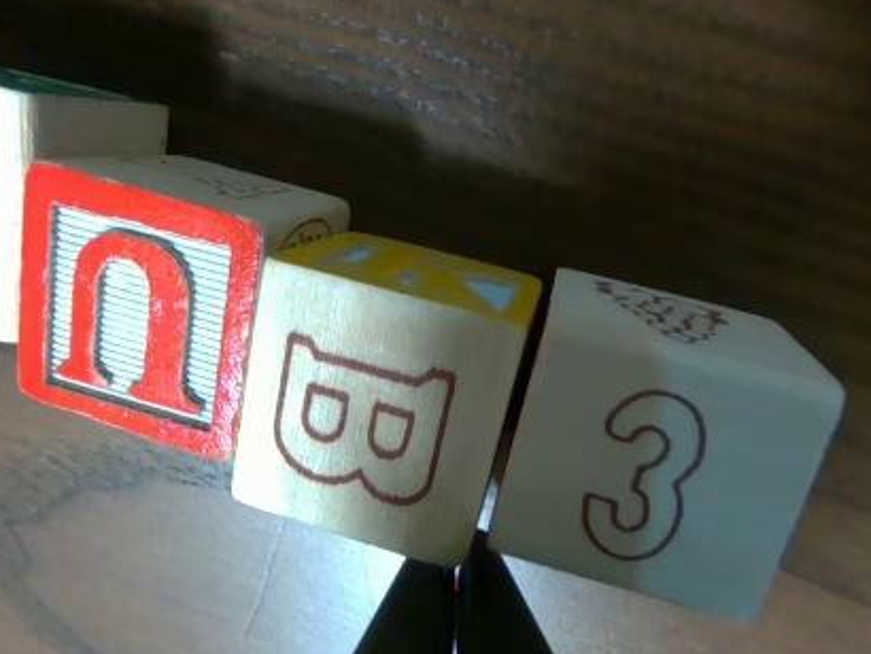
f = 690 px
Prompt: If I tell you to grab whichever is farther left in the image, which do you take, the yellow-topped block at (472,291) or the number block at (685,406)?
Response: The yellow-topped block.

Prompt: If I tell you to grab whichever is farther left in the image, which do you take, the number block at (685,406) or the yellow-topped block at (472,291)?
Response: The yellow-topped block.

